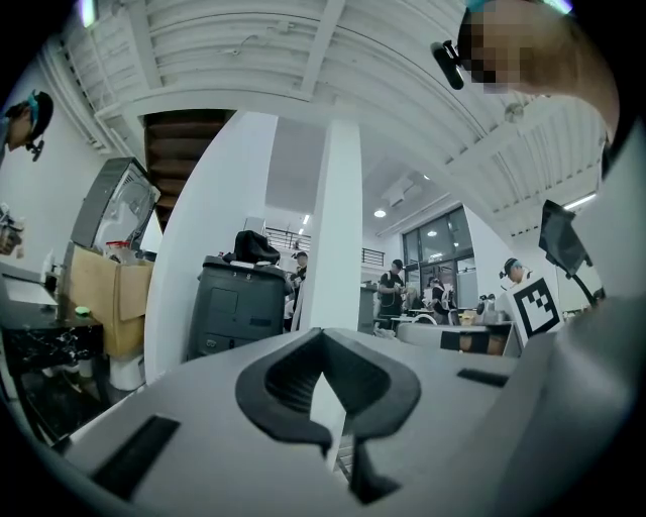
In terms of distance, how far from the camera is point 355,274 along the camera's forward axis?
65.3 cm

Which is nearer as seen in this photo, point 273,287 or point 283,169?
point 273,287

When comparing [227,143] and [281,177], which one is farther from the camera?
[281,177]

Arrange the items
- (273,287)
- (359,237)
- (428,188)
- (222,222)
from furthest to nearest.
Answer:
1. (428,188)
2. (222,222)
3. (273,287)
4. (359,237)

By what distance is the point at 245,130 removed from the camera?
107.7 centimetres

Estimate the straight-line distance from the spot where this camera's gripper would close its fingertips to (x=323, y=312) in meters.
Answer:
0.493

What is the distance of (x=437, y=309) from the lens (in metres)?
2.913

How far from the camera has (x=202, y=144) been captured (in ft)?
3.925

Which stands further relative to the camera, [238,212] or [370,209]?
[370,209]

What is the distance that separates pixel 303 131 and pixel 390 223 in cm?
508.9

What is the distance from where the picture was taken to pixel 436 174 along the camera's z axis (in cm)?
141.3

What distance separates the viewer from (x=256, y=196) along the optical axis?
234.2cm

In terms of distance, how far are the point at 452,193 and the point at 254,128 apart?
101.84 inches

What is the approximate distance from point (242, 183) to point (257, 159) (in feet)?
1.944

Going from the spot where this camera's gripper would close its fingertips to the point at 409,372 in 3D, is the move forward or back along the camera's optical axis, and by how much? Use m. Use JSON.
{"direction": "back", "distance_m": 0.059}

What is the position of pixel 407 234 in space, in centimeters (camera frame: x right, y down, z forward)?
(403.8, -109.1, 670.3)

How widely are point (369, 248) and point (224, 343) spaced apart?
6415 millimetres

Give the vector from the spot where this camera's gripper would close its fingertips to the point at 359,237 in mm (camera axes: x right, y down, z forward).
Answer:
(166, -147, 594)

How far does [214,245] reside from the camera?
1.145 metres

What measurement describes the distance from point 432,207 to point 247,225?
6462 mm

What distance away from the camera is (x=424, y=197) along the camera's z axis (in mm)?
4954

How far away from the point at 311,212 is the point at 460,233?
609.1 centimetres

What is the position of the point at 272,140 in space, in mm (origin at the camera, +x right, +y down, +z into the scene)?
(-897, -2058, 2219)

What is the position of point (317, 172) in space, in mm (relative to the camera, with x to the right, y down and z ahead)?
(-190, -2937, 4820)

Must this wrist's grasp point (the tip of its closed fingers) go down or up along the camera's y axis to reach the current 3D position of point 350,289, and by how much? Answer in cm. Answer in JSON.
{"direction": "down", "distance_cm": 8.2}

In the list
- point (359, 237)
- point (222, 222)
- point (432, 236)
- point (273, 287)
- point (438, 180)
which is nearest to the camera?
point (359, 237)

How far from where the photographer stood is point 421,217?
220.14 inches
